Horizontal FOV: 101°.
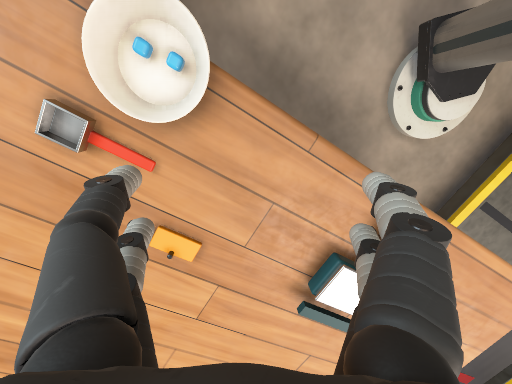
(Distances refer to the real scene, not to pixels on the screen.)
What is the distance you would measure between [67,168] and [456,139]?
68.34 inches

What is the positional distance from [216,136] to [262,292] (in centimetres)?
34.8

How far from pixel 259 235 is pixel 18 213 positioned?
0.413 metres

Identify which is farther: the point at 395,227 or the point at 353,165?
the point at 353,165

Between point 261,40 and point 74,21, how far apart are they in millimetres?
870

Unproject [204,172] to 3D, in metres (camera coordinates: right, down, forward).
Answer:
(-0.088, -0.033, 0.358)

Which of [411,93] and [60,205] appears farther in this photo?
[411,93]

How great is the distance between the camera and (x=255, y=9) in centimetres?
91.3

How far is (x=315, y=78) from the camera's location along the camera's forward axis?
103.4 centimetres

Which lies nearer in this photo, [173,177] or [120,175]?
[120,175]

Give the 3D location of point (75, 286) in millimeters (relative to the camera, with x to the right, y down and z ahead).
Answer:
(-40, 21, 46)

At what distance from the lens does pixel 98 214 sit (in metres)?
0.076

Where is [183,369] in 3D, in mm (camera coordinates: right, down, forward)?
(-12, 30, 35)

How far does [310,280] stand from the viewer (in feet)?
1.511

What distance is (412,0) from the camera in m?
0.956

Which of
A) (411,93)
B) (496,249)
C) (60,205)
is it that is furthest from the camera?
(496,249)

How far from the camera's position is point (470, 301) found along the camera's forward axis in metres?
0.549

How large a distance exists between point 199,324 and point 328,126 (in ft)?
3.455

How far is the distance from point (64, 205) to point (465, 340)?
3.446ft

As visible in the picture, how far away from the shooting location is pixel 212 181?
0.365 m

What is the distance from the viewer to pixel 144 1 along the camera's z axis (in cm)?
25.4

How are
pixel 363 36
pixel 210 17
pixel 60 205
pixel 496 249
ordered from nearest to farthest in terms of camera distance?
pixel 60 205, pixel 210 17, pixel 363 36, pixel 496 249

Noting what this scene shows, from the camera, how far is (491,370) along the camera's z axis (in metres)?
1.951
